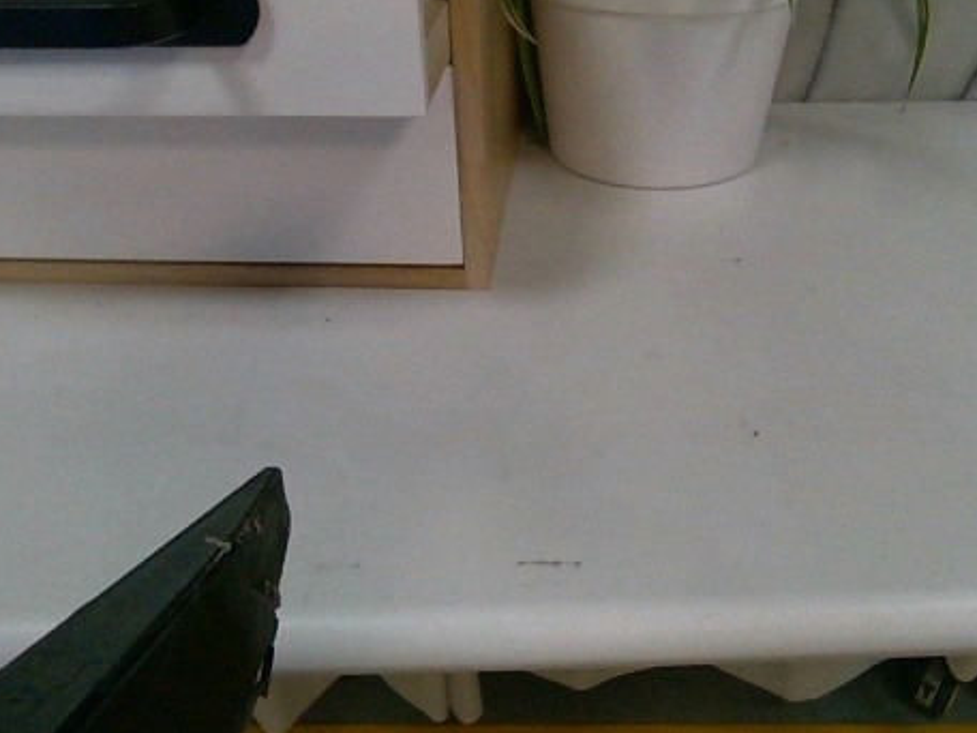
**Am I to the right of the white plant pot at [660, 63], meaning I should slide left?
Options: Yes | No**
No

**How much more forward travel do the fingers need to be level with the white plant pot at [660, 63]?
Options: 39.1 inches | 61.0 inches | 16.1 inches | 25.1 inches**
16.1 inches

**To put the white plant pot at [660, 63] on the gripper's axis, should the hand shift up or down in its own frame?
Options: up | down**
down

